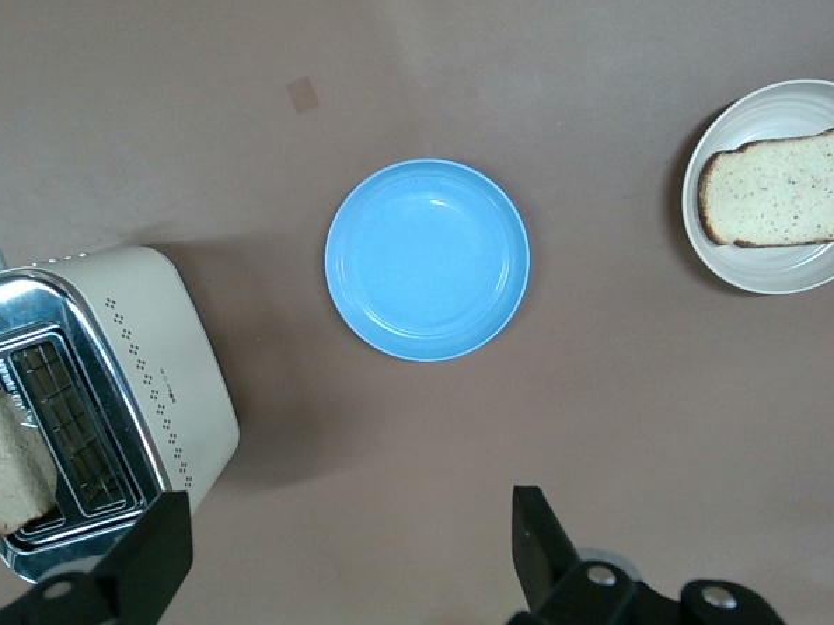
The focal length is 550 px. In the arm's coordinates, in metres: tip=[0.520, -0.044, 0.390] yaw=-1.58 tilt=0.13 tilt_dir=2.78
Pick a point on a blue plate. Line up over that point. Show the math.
Blue plate: pixel (428, 245)
Where the gripper would land: (396, 276)
Error right in the picture ≈ 0.032 m
Error up in the picture ≈ 0.030 m
Picture right, in the arm's axes = (cos(yaw), sin(yaw)) = (cos(-1.58), sin(-1.58)) = (-0.009, -1.000)
Picture up, in the arm's axes = (-sin(yaw), cos(yaw)) = (1.000, -0.009)
Move = error right · picture right + error up · picture up = 0.032 · (-0.009, -1.000) + 0.030 · (1.000, -0.009) = (0.030, -0.032) m
Goal = tip + move = (0.520, -0.044) + (0.030, -0.032) = (0.550, -0.076) m
Length of the move = √(0.030² + (-0.032)²) = 0.044 m
Lined up to begin with (within 0.02 m)? 0.044 ≥ 0.02, so no
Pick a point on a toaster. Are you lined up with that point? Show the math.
Toaster: pixel (94, 338)
Where the gripper would land: (396, 276)
Error right in the picture ≈ -0.213 m
Error up in the picture ≈ -0.012 m
Picture right, in the arm's axes = (cos(yaw), sin(yaw)) = (cos(-1.58), sin(-1.58)) = (-0.009, -1.000)
Picture up, in the arm's axes = (-sin(yaw), cos(yaw)) = (1.000, -0.009)
Move = error right · picture right + error up · picture up = -0.213 · (-0.009, -1.000) + (-0.012) · (1.000, -0.009) = (-0.010, 0.213) m
Goal = tip + move = (0.520, -0.044) + (-0.010, 0.213) = (0.510, 0.169) m
Length of the move = √((-0.010)² + 0.213²) = 0.213 m
Lined up (within 0.02 m)? 0.213 ≥ 0.02, so no
